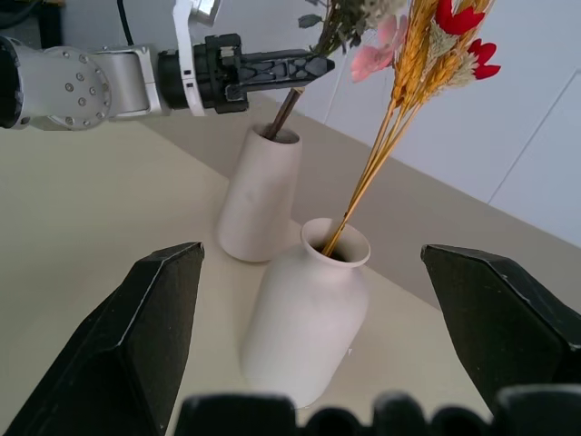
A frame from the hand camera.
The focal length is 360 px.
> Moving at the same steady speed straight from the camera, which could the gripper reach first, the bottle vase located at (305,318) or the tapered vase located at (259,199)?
the bottle vase
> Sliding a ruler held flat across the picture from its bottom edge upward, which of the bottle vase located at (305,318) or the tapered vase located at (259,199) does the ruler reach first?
the bottle vase
